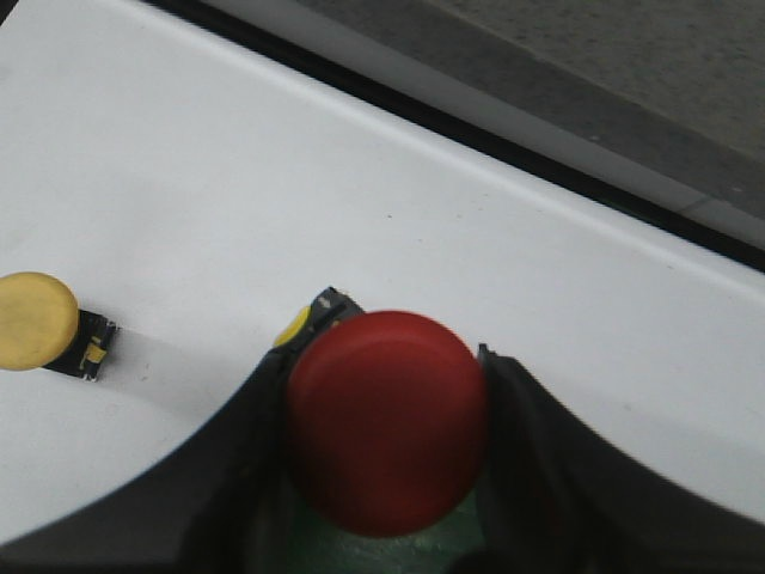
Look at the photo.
Measured across, the red button comes to 3.6 centimeters.
The camera is separated from the red button by 10.5 centimeters.
